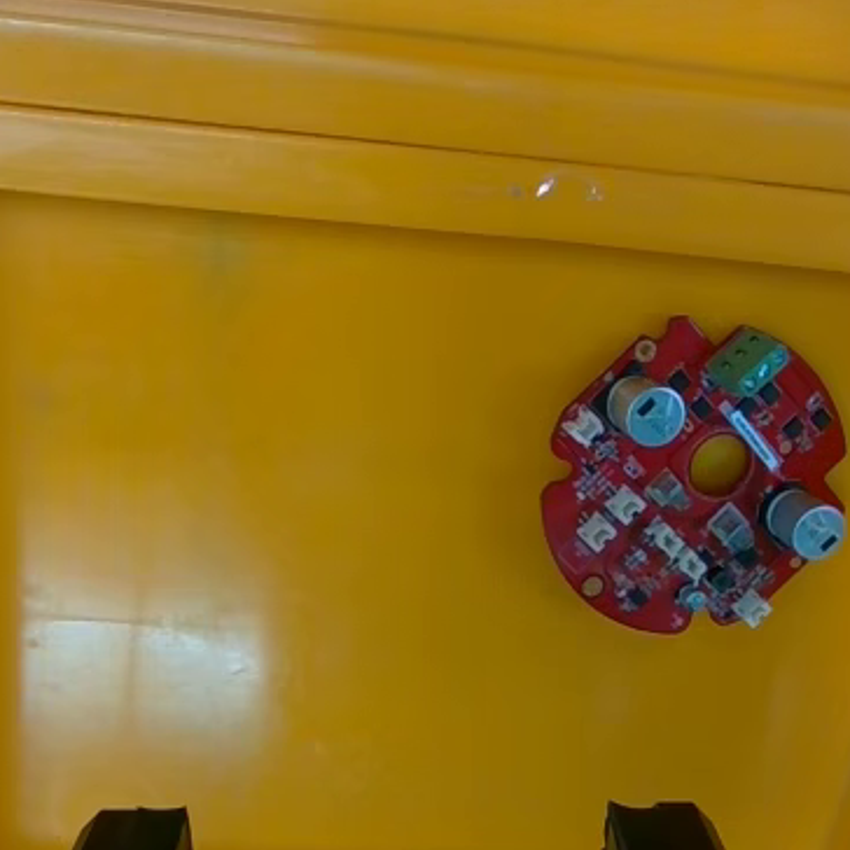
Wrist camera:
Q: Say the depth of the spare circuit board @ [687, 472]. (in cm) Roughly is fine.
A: 26 centimeters.
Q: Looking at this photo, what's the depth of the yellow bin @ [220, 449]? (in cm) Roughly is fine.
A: 26 centimeters.
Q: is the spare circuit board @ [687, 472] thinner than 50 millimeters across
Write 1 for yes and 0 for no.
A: 0
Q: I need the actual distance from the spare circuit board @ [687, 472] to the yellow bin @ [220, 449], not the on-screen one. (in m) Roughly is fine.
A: 0.13 meters.
